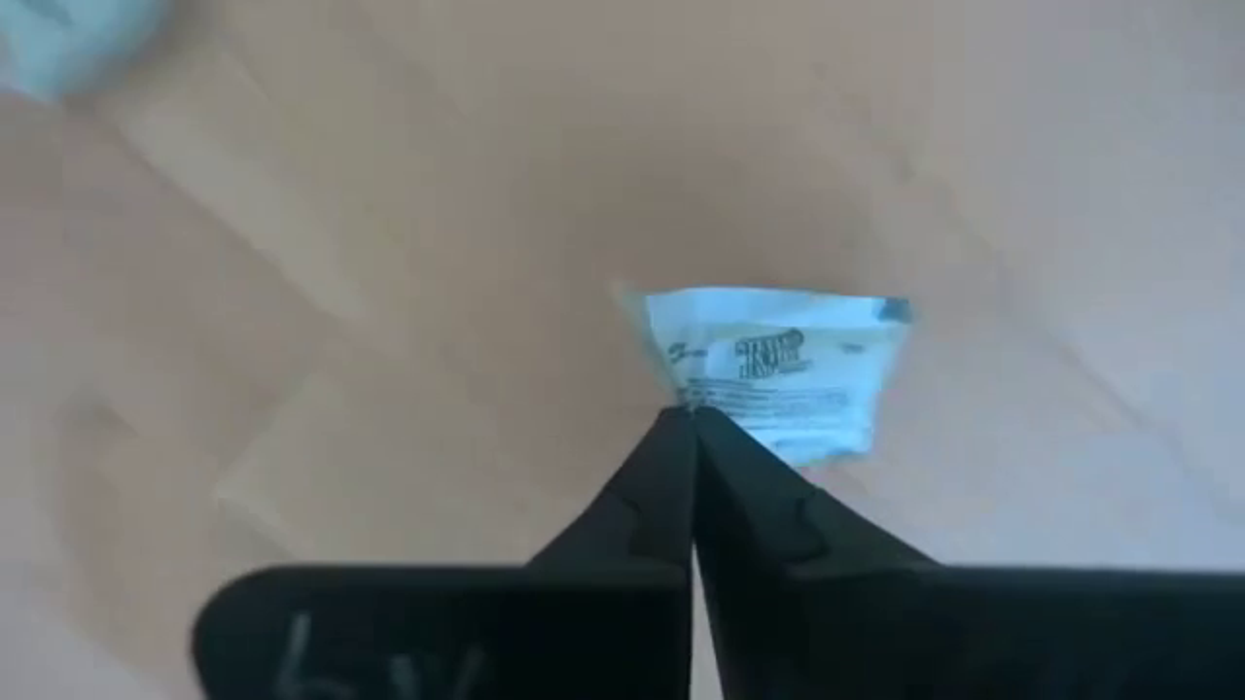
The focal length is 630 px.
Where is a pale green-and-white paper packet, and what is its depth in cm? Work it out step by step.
Position in the image: (790, 370)
Edges: (669, 369), (884, 383)
Span in the image = √((884 - 669)² + (383 - 369)²) = 215 px
True span ≈ 4.2 cm
Depth = focal length × true span / span in the image = 630 × 4.2 / 215 = 12.3 cm
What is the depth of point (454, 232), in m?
0.12
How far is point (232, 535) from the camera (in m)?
0.13
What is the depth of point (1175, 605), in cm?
3.4
